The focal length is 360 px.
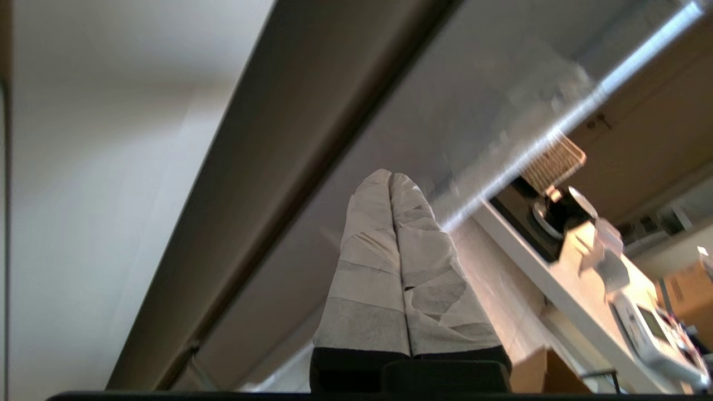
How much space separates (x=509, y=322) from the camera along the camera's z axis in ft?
6.791

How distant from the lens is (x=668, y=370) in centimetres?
58.8

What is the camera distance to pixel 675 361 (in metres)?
0.577

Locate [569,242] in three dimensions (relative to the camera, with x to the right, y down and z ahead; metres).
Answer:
(0.493, 0.089, 0.832)

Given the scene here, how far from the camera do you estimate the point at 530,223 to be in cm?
80.1

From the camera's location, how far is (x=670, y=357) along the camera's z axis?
57.9 cm

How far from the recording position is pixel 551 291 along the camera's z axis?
0.674m

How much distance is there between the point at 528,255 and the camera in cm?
73.5

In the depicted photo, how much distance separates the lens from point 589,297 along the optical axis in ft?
2.227

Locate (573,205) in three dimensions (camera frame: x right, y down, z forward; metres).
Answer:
(0.515, 0.003, 0.852)

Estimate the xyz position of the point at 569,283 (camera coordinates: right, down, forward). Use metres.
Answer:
(0.406, 0.150, 0.684)

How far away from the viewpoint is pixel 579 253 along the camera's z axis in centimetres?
83.4
